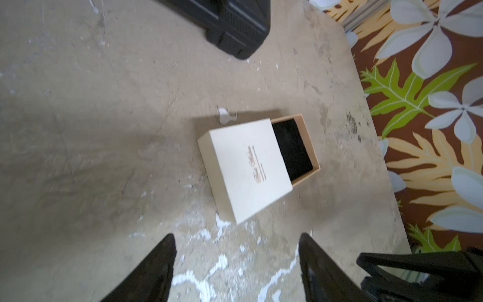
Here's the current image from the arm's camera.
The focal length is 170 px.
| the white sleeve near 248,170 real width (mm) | 94 |
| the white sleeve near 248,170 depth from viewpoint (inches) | 7 |
